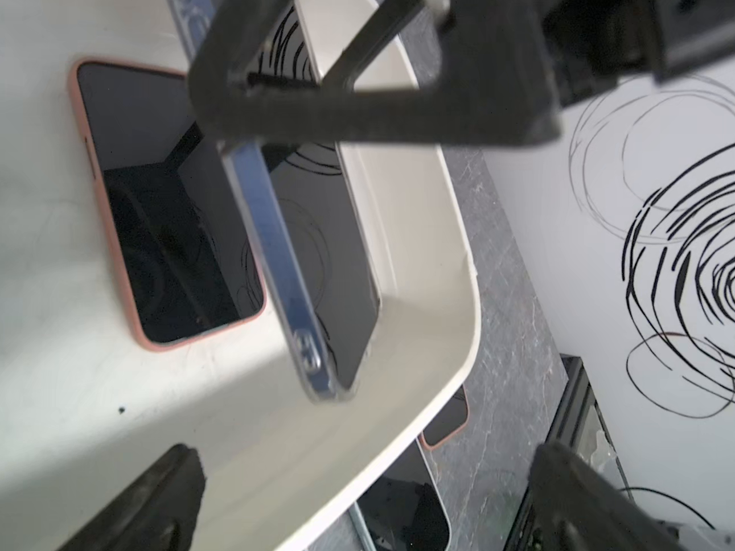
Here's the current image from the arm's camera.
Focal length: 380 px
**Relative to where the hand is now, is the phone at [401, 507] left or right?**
Right

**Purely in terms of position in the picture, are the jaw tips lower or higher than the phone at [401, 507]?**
Higher

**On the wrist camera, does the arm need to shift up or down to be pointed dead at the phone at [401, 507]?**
Down

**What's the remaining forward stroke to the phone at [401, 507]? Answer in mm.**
103 mm

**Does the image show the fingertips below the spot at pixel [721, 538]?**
No

